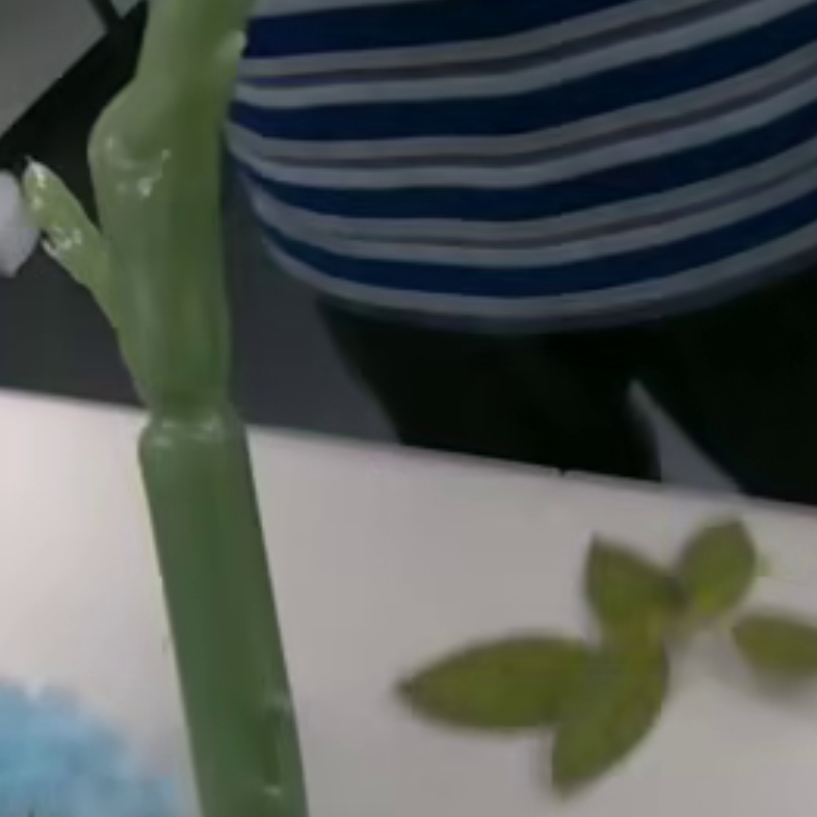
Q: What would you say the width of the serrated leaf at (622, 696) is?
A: 0.028 meters.
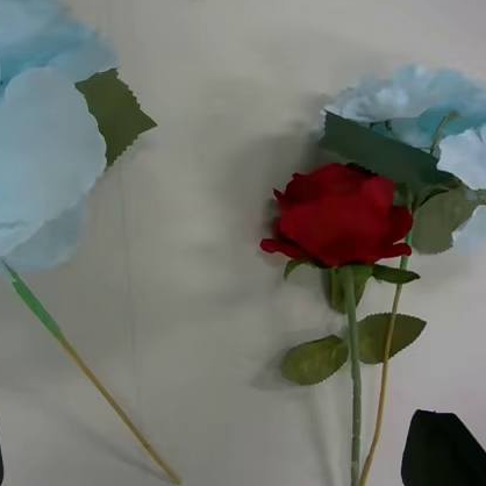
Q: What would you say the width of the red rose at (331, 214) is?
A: 0.079 meters.
